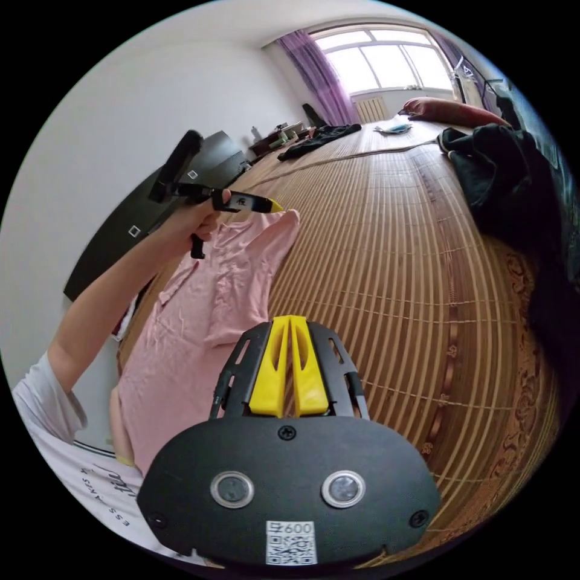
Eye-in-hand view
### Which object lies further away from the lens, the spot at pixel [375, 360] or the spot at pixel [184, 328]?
The spot at pixel [184, 328] is farther.

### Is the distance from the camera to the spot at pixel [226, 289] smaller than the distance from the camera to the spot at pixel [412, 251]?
No

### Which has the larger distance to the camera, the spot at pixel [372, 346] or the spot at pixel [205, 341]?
The spot at pixel [205, 341] sits farther back.

